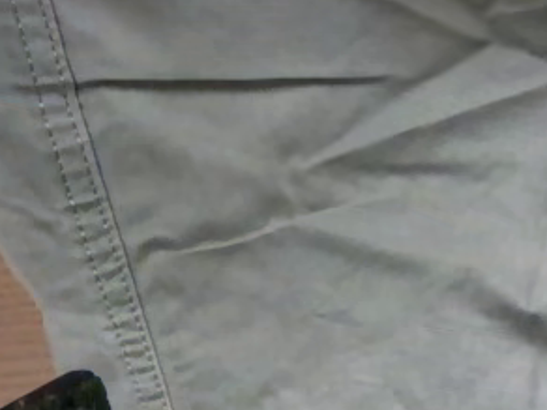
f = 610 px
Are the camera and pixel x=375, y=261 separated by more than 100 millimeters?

yes

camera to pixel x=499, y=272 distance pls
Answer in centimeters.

18.8 centimeters, roughly.

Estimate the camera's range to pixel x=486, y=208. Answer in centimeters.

18.2 centimeters, roughly.

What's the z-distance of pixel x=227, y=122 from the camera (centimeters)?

18.1 centimeters from the camera.

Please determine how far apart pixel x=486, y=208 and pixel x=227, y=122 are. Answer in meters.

Straight line: 0.082 meters.

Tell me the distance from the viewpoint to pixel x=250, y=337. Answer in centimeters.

Roughly 20.1 centimeters.

